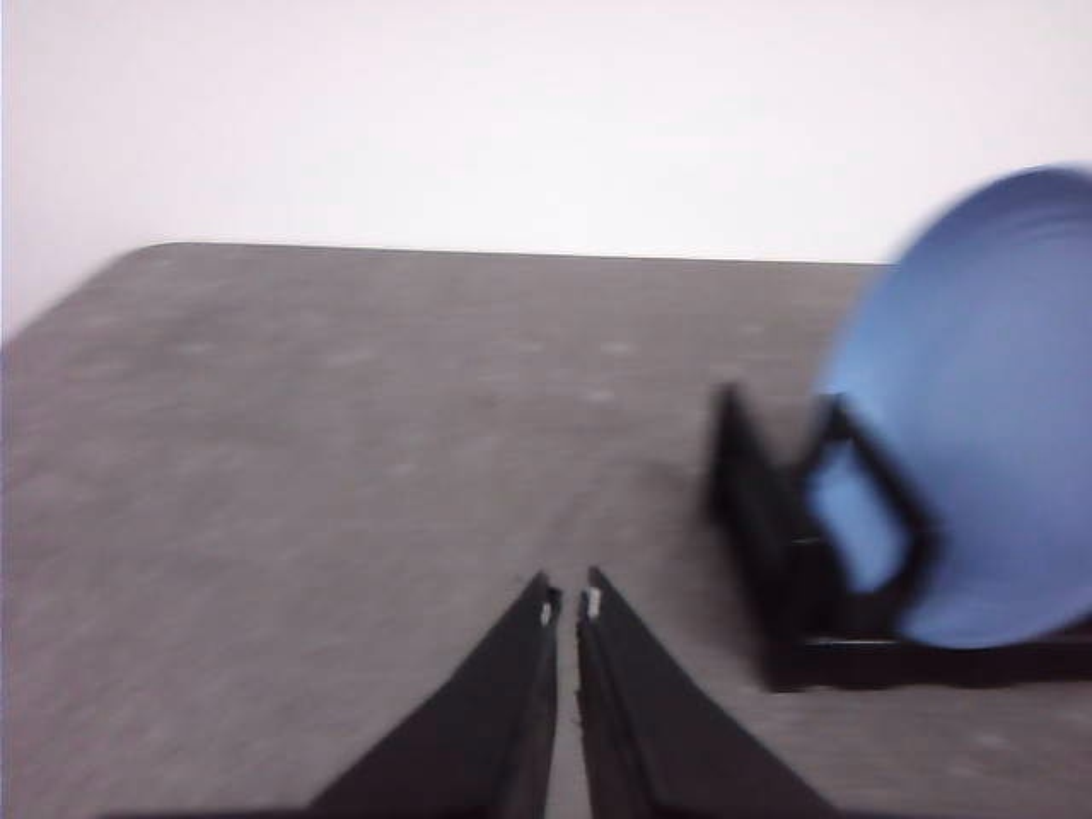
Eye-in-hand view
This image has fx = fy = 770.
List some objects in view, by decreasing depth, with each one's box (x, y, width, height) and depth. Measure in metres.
blue plate: [810, 169, 282, 479]; 0.354 m
black dish rack: [703, 386, 389, 305]; 0.316 m

